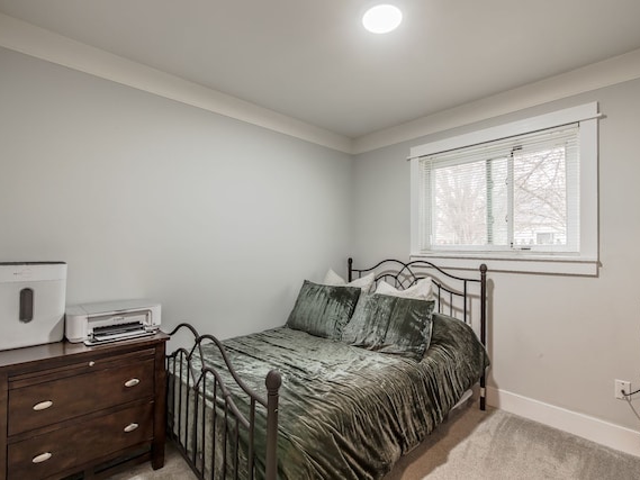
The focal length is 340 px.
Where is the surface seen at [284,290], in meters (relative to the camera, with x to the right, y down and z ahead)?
(-0.33, 0.47, 3.13)

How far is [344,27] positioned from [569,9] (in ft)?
3.68

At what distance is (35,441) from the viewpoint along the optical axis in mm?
1548

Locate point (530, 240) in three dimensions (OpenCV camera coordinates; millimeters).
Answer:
(1586, -1, 2507)

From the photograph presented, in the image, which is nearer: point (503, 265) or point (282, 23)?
point (282, 23)

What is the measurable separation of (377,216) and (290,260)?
1.03m

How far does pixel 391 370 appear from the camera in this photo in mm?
1958

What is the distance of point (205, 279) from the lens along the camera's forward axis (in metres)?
2.60

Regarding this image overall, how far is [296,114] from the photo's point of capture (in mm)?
3057

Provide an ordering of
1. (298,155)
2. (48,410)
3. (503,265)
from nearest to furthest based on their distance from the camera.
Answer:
1. (48,410)
2. (503,265)
3. (298,155)

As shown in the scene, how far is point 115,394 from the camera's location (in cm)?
177

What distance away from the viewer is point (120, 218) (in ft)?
7.25

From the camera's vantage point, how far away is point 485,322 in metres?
2.66

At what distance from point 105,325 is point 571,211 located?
3.02m

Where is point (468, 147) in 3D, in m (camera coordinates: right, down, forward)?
(1.25, -0.77, 2.80)

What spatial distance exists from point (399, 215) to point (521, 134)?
1.21 metres

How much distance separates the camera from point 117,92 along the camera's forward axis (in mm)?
2202

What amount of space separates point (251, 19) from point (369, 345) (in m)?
2.11

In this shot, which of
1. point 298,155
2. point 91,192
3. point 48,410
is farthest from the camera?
point 298,155

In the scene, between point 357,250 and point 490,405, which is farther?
point 357,250

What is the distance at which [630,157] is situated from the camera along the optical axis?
2.05 m

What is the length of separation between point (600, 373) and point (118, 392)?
2.89 meters

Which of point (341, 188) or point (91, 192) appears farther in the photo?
point (341, 188)
